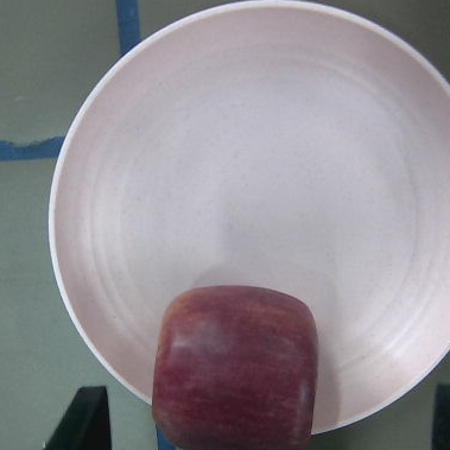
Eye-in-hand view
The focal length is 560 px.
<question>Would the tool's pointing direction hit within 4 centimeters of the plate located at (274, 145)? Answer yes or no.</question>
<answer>No.</answer>
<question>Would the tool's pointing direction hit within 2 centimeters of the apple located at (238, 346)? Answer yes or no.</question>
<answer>Yes.</answer>
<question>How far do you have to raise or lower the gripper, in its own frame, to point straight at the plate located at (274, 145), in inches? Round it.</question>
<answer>3 inches up.</answer>
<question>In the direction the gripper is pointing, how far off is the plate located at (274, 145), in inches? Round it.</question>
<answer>4 inches.</answer>
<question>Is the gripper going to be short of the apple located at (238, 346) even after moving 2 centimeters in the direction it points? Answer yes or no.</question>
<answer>Yes.</answer>
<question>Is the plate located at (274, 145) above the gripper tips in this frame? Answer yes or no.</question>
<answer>Yes.</answer>
